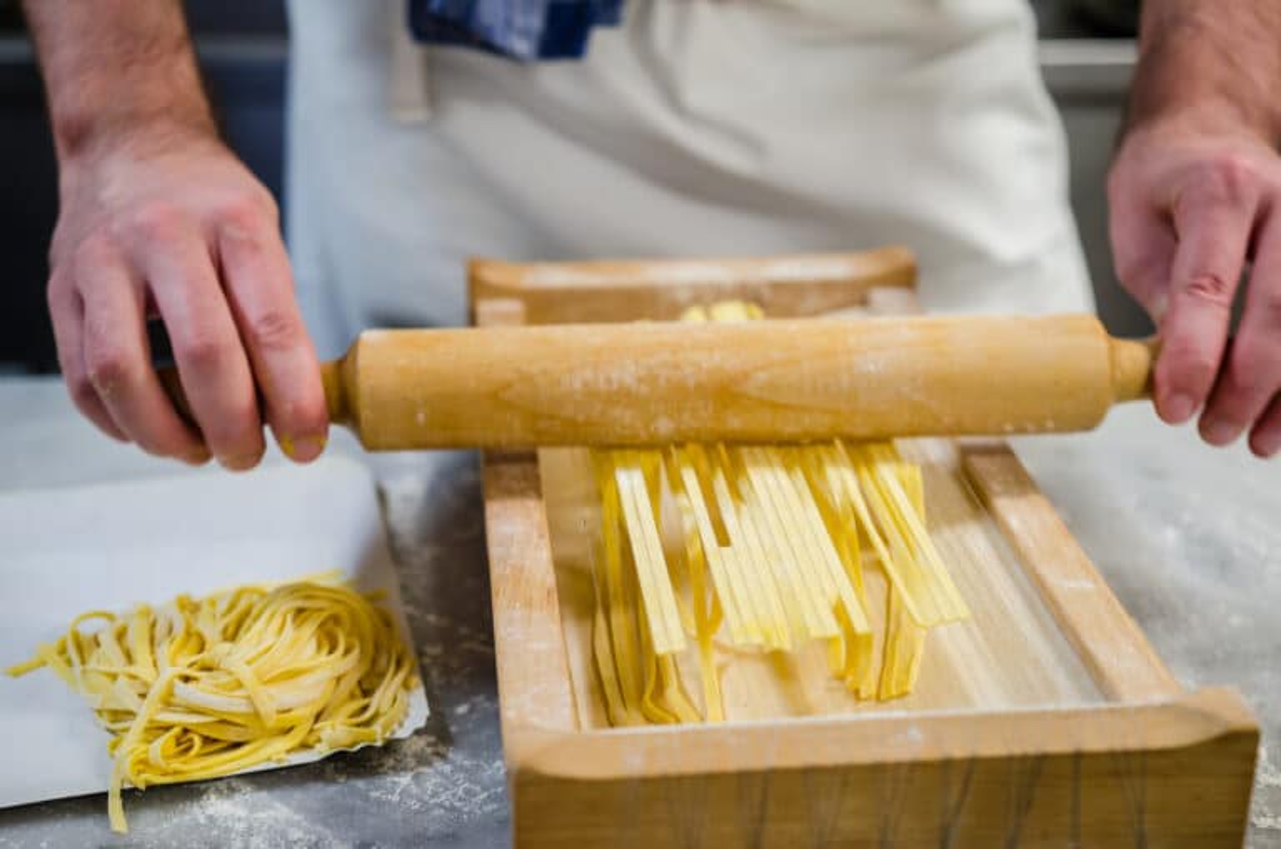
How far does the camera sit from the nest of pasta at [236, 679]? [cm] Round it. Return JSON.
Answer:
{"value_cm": 74}
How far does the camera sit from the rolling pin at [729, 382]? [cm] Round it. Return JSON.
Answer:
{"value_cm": 78}
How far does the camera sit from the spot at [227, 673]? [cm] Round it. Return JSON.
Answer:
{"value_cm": 75}
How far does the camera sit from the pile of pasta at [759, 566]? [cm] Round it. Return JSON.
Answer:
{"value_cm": 72}
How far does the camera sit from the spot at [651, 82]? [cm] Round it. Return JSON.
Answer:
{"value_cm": 101}
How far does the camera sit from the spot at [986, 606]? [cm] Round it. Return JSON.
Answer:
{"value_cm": 74}
